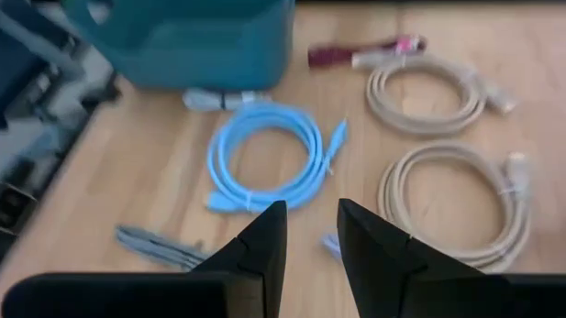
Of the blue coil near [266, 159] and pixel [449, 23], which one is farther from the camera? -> pixel [449, 23]
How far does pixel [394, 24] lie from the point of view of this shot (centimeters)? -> around 46.4 centimeters
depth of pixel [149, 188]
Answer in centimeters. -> around 34.6 centimeters
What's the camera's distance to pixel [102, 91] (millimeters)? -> around 435 millimeters
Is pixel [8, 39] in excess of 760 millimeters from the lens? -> yes
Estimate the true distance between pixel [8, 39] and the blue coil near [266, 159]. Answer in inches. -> around 50.2 inches
